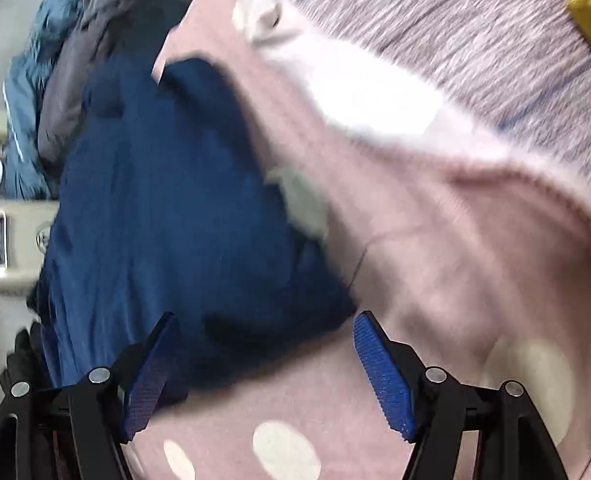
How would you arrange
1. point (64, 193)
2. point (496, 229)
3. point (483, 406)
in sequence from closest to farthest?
point (483, 406), point (496, 229), point (64, 193)

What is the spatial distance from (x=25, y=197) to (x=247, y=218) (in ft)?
5.477

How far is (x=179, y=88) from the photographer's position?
19.1 cm

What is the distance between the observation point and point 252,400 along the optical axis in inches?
8.69

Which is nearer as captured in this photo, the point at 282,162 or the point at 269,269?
the point at 269,269

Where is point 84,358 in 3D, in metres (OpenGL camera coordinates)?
(-0.200, -0.115, -0.219)

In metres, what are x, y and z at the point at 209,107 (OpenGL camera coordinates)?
(-0.058, 0.093, -0.190)

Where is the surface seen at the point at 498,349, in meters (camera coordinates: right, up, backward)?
(0.101, -0.053, -0.115)

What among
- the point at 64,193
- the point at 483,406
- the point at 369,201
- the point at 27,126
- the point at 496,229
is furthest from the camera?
the point at 27,126

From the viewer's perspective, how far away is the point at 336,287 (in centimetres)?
13.9

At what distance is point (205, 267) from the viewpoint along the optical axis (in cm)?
14.0

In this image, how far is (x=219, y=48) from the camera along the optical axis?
22.7 cm

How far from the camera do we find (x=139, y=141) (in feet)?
0.554

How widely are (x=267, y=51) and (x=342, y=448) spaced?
0.286 metres

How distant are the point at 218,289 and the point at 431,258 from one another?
0.104 metres

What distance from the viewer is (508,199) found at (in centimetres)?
11.2

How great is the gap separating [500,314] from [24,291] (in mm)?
1561

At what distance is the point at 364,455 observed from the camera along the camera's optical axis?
16.1 cm

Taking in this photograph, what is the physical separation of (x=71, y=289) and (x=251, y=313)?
0.225m

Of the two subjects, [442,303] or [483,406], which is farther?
[442,303]

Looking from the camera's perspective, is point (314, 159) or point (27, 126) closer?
point (314, 159)

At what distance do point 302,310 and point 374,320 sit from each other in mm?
40

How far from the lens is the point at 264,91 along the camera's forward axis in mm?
198
